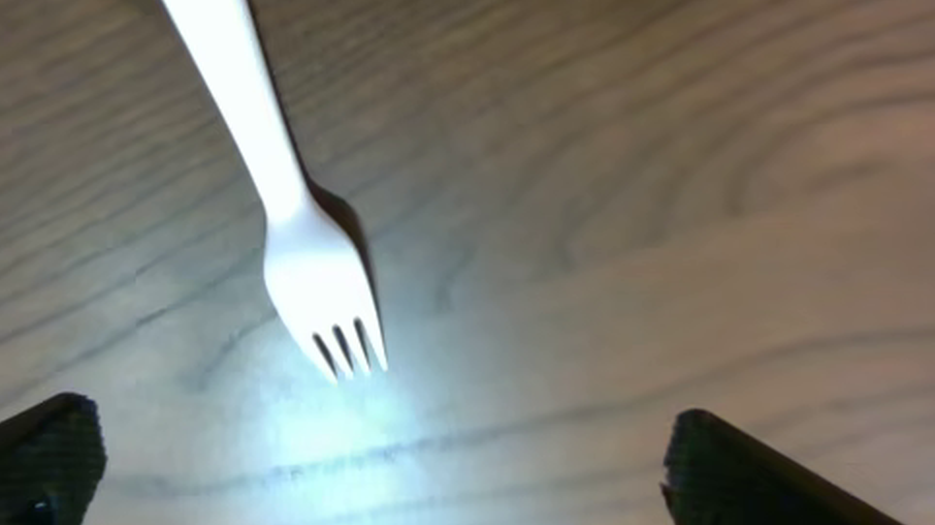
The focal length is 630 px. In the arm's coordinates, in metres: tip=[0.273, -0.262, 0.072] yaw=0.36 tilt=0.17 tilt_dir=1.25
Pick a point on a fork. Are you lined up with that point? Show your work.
Fork: pixel (317, 281)
Where the gripper would land: (348, 265)
Offset right in the image: about -0.008 m
Offset up in the image: about -0.004 m
Image right, in the arm's axes = (cos(yaw), sin(yaw)) = (cos(0.36), sin(0.36)) = (0.936, 0.352)
Image up, in the arm's axes = (-sin(yaw), cos(yaw)) = (-0.352, 0.936)
Move = offset right * image right + offset up * image up = -0.008 * (0.936, 0.352) + (-0.004) * (-0.352, 0.936) = (-0.006, -0.007) m
Target = tip + move = (0.273, -0.262) + (-0.006, -0.007) = (0.267, -0.269) m
Length of the move = sqrt((-0.006)^2 + (-0.007)^2) = 0.009 m
Lined up (within 0.02 m)? 0.009 < 0.02, so yes
